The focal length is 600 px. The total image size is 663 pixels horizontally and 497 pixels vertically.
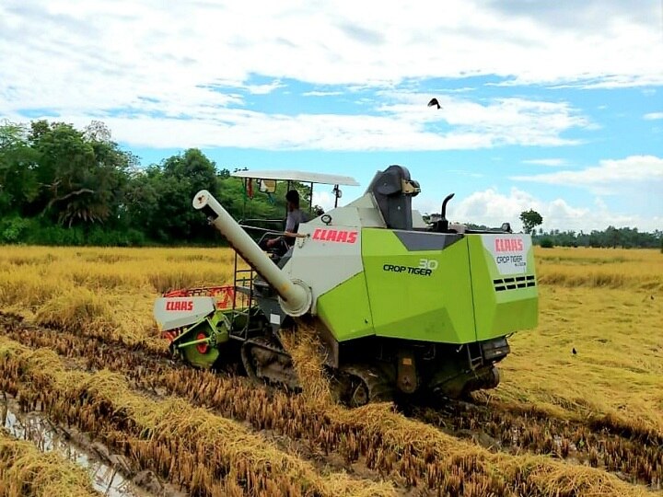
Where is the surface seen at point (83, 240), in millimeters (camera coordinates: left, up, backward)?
(14825, 468, -36125)

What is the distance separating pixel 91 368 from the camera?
6898mm

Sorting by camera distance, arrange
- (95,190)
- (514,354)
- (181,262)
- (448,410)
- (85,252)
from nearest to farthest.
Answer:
(448,410)
(514,354)
(181,262)
(85,252)
(95,190)

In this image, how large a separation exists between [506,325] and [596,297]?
1123 cm

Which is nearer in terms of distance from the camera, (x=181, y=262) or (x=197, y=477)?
(x=197, y=477)

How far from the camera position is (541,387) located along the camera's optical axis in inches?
261

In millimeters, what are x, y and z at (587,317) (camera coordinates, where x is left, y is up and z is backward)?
(-5114, -1373, -12102)

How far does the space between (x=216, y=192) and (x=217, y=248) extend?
500 centimetres

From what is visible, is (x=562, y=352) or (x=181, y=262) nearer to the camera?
(x=562, y=352)

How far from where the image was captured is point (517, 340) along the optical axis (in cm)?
966

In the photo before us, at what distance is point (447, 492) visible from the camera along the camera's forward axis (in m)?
3.94

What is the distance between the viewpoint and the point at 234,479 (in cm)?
387

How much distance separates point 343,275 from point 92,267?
11.2m

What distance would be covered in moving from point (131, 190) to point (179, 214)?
386cm

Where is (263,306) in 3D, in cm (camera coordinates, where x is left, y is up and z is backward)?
(71, -61, -632)

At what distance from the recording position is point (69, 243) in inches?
1394

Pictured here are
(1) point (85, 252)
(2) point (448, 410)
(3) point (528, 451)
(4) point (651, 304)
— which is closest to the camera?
(3) point (528, 451)

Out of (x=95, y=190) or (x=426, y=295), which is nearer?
(x=426, y=295)

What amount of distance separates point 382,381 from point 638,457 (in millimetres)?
2160

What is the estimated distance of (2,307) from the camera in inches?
434

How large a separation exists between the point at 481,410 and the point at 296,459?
7.96ft

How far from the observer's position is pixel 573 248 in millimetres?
53656

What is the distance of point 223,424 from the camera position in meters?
4.76
